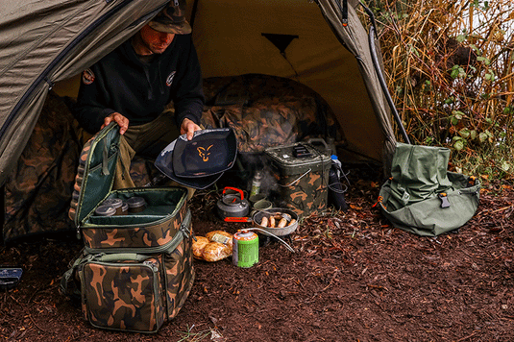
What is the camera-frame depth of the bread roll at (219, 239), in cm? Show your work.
Opposite edges: (206, 234), (232, 246)
True size across the line of sight ≈ 22.2 cm
Apparent size = √((232 − 206)² + (246 − 234)²) = 29 px
Focal length ≈ 420 px
Depth = focal length × true size / apparent size = 420 × 22.2 / 29 = 321.5 cm
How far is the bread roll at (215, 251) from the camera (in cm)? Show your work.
Opposite edges: (202, 252), (231, 252)
True size across the line of sight ≈ 21.6 cm
Apparent size = 231 − 202 = 29 px
Depth = focal length × true size / apparent size = 420 × 21.6 / 29 = 312.8 cm
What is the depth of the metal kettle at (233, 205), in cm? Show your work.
Opposite edges: (216, 204), (249, 204)
True size across the line of sight ≈ 28.8 cm
Apparent size = 249 − 216 = 33 px
Depth = focal length × true size / apparent size = 420 × 28.8 / 33 = 366.5 cm
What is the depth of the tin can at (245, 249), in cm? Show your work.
Opposite edges: (245, 230), (245, 268)
True size across the line of sight ≈ 26.8 cm
Apparent size = 268 − 230 = 38 px
Depth = focal length × true size / apparent size = 420 × 26.8 / 38 = 296.2 cm
